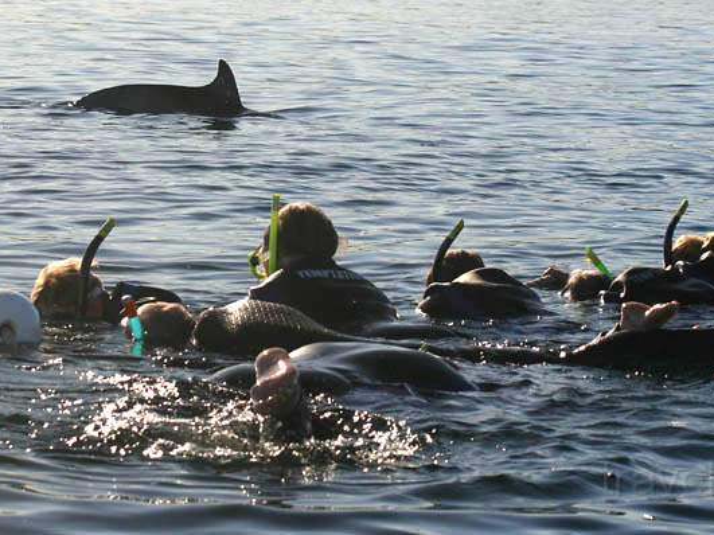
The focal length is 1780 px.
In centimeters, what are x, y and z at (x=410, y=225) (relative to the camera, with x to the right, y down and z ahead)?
(46, -36, 1520)

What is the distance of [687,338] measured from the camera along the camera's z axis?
9627 mm

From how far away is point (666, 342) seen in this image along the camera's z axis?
961cm

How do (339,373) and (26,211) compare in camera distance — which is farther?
(26,211)

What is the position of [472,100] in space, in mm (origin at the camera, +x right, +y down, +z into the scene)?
(1528, -2213, 23462)

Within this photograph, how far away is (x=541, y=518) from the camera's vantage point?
23.9 ft

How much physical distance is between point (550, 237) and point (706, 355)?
5306mm

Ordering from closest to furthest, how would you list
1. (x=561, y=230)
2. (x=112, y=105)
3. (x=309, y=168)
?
(x=561, y=230) → (x=309, y=168) → (x=112, y=105)

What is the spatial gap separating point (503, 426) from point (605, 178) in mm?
9500

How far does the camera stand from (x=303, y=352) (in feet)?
30.4

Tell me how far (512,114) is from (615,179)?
4.67m

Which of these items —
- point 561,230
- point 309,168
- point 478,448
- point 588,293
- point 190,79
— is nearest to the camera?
point 478,448

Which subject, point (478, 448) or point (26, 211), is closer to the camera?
point (478, 448)

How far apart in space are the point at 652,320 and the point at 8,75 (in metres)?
16.3

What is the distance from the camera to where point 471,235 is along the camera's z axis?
48.7 ft

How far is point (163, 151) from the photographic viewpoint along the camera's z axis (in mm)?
18850

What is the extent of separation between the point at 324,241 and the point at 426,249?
11.9 feet

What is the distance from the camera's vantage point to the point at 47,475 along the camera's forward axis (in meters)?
7.79

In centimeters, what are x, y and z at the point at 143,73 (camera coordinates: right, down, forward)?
(-312, -284, 2599)

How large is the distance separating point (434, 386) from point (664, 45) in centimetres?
2397

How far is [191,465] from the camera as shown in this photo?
25.9 ft

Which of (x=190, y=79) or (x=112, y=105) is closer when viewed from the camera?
(x=112, y=105)

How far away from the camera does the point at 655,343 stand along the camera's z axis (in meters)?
9.61
